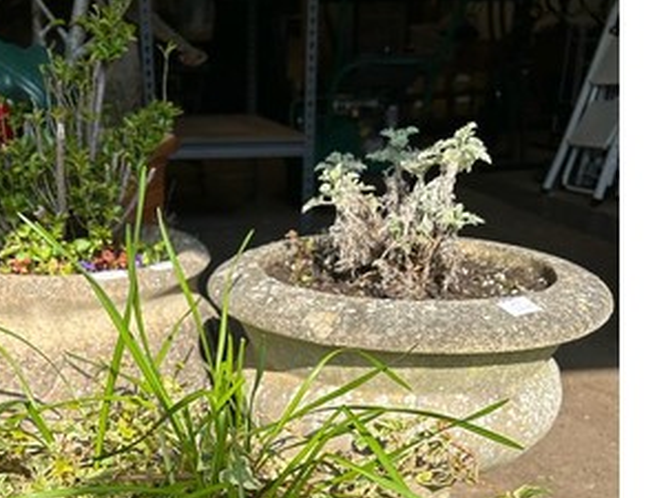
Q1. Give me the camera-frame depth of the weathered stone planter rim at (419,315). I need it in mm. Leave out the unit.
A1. 1848

